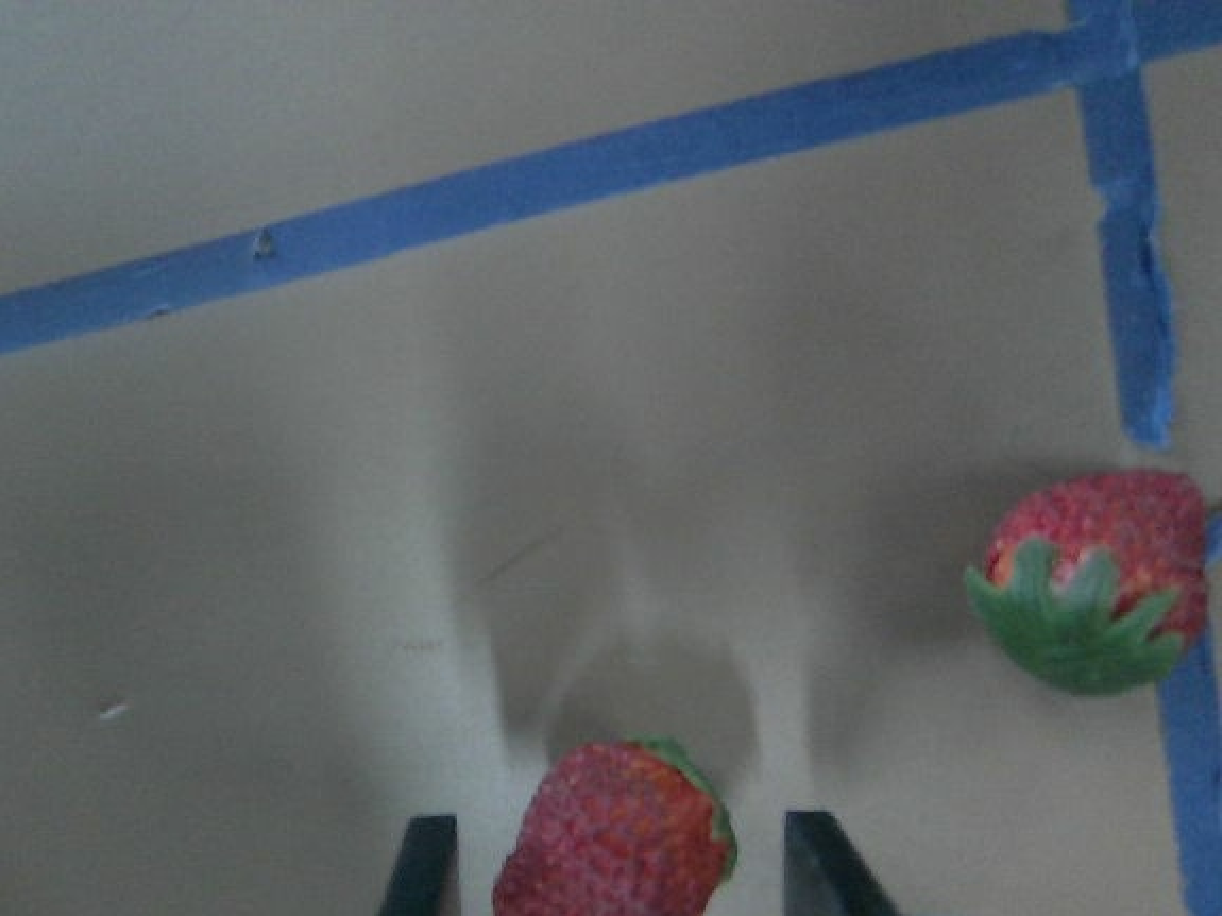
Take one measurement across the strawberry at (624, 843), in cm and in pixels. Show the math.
Physical size ≈ 3.5 cm
Edges: (517, 843), (734, 843)
Size in pixels = 734 - 517 = 217 px
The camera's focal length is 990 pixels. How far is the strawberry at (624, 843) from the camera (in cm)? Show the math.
Depth = focal length * physical size / size in pixels = 990 * 3.5 / 217 = 16.0 cm
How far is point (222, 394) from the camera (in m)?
0.171
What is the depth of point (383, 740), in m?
0.176
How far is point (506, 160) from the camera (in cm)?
16.1
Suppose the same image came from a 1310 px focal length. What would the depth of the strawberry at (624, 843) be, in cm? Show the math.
Depth = focal length * physical size / size in pixels = 1310 * 3.5 / 217 = 21.1 cm
